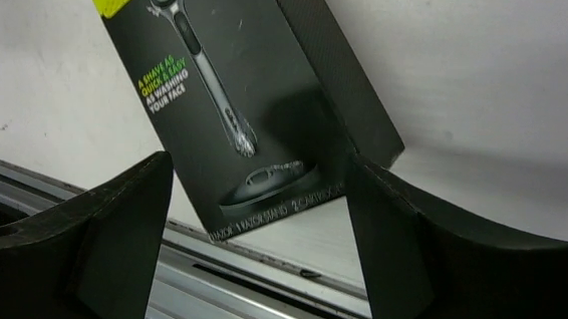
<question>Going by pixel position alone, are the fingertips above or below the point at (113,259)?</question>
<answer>above</answer>
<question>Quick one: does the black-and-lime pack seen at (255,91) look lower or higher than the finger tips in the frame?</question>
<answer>higher</answer>
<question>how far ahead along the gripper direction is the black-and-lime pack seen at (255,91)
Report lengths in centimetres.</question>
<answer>3.2</answer>
